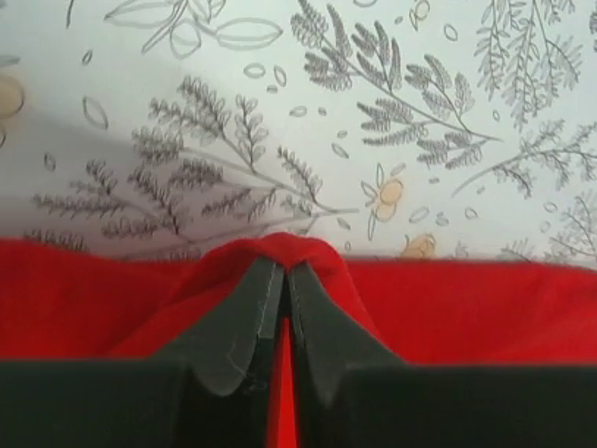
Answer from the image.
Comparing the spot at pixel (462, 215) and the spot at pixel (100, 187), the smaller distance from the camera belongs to the spot at pixel (100, 187).
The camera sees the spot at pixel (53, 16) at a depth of 5.3 inches.
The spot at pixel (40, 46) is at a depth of 5.3 inches.
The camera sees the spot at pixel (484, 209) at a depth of 10.0 inches.
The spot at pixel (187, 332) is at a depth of 3.5 inches.
